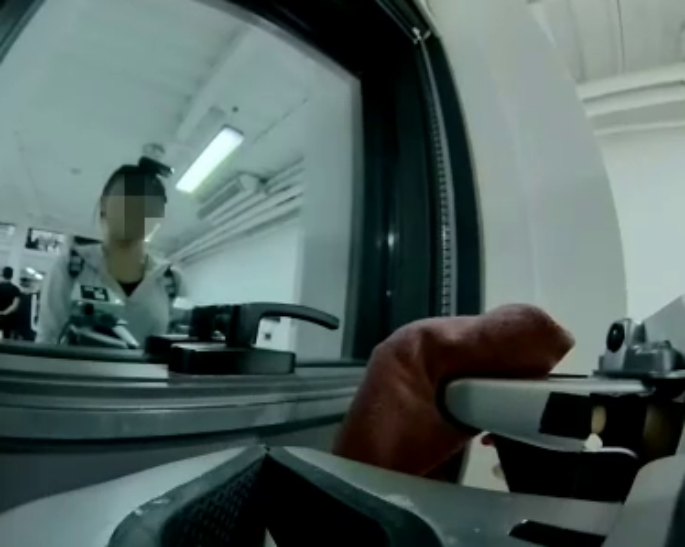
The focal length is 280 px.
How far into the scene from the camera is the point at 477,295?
1.522ft

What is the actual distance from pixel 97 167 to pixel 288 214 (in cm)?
233.3

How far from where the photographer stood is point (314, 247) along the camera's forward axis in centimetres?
74.8

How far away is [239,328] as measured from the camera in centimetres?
21.6

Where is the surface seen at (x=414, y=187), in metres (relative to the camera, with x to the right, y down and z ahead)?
(0.134, -0.157, 0.522)

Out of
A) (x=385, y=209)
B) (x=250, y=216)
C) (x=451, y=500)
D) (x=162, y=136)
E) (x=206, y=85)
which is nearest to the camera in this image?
(x=451, y=500)

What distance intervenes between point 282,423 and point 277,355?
0.211 feet

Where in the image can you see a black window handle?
(248,324)

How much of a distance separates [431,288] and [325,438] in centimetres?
31.4

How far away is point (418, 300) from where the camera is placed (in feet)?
1.554

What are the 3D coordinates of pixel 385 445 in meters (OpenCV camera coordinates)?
(0.028, 0.093, 0.140)

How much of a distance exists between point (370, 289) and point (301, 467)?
47.3 cm

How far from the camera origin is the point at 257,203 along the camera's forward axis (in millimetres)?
3130

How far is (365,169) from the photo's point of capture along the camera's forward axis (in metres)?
0.612

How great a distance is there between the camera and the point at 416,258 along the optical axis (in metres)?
0.492

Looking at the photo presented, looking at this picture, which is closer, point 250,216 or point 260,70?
point 260,70

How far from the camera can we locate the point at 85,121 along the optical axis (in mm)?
1698

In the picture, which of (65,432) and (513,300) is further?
(513,300)
